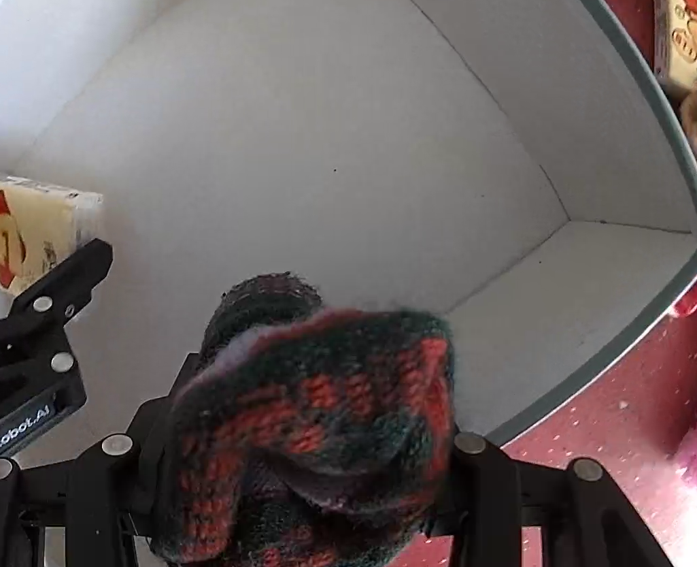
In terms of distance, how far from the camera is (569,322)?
0.396ft

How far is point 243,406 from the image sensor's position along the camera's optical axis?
63mm

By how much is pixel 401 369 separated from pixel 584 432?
7.59 inches

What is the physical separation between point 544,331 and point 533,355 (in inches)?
0.44

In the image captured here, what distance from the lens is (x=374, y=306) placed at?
186 mm

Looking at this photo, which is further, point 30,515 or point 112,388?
point 112,388

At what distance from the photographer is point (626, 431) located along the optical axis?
0.20m

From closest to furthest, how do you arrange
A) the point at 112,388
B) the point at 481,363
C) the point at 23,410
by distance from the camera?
1. the point at 23,410
2. the point at 481,363
3. the point at 112,388

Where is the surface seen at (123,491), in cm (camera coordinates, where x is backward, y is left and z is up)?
(-6.5, 4.2, -4.2)

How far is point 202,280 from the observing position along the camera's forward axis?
187mm

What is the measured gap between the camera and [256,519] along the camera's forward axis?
2.68 inches

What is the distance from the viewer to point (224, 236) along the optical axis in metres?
0.18

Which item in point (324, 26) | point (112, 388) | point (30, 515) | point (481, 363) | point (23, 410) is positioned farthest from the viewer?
point (112, 388)

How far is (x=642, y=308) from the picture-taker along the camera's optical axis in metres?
0.10

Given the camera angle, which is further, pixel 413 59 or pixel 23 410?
pixel 413 59

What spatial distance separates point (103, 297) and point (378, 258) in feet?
0.46

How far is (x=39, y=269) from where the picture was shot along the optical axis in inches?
5.47

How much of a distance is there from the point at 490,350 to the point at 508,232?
0.209 ft

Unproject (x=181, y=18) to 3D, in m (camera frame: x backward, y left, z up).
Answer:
(-0.163, 0.078, 0.131)

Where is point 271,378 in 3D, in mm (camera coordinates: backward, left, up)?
(-66, 12, -15)

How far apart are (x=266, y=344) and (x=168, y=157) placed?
142 millimetres

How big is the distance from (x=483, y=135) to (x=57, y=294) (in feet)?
0.60

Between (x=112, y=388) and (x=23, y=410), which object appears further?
(x=112, y=388)
